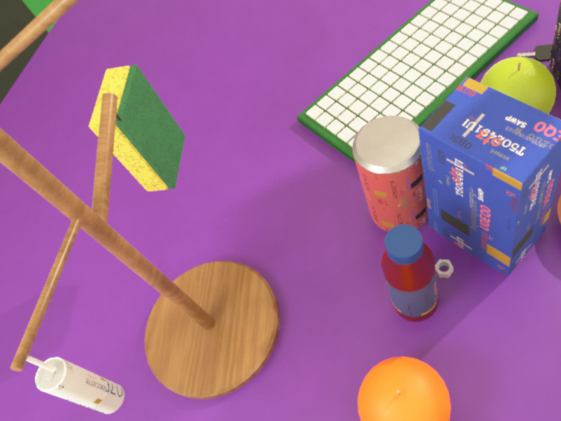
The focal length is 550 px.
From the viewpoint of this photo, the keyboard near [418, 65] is 672 millimeters away.
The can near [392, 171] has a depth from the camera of 483 millimeters.
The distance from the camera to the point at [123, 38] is 892 millimeters.
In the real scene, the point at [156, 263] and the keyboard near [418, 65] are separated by 396 millimeters, point to point.
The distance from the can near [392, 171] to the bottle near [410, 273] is 94 millimeters.
